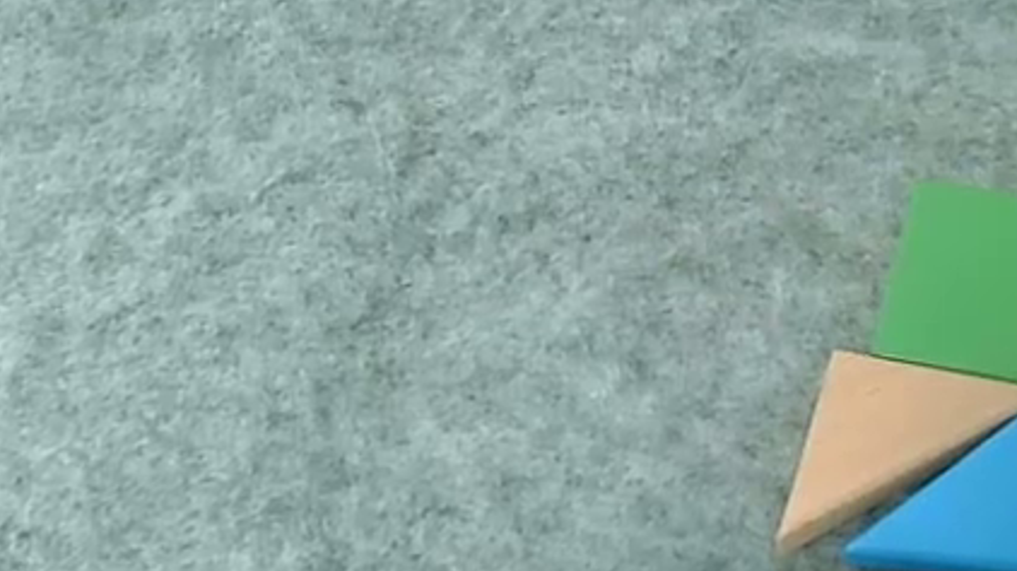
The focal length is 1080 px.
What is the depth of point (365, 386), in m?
0.195
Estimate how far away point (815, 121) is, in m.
0.196
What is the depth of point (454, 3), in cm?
22.5
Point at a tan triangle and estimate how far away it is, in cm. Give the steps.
Position in the image: (885, 442)
Edges: (848, 353), (921, 481)
Size in pixels = √((921 − 848)² + (481 − 353)²) = 147 px
True size ≈ 2.2 cm
Depth = focal length × true size / size in pixels = 1080 × 2.2 / 147 = 16.2 cm
